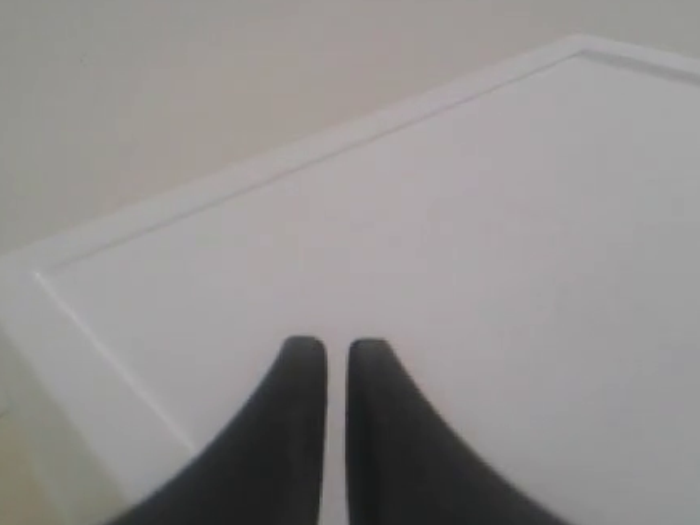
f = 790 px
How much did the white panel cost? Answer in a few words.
Can't tell from the photo.
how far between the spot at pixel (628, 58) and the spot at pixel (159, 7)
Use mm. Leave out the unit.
273
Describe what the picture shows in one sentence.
Two dark gripper fingers point toward a large, plain white panel with a raised white border, set against a pale beige surface.
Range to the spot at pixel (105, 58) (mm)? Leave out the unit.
462
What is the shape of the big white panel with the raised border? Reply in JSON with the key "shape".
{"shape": "rectangular"}
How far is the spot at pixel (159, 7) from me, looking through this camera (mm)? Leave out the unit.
466
